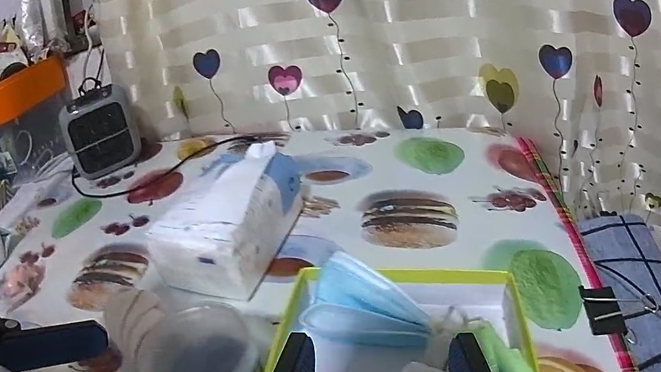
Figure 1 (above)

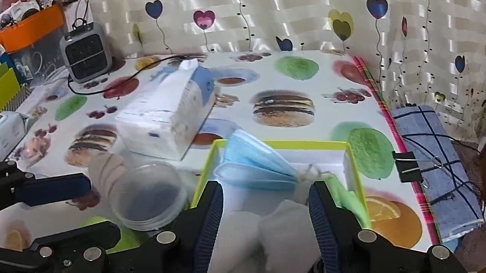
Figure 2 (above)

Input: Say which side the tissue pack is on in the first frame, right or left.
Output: Left
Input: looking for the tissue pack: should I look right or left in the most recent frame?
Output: Left
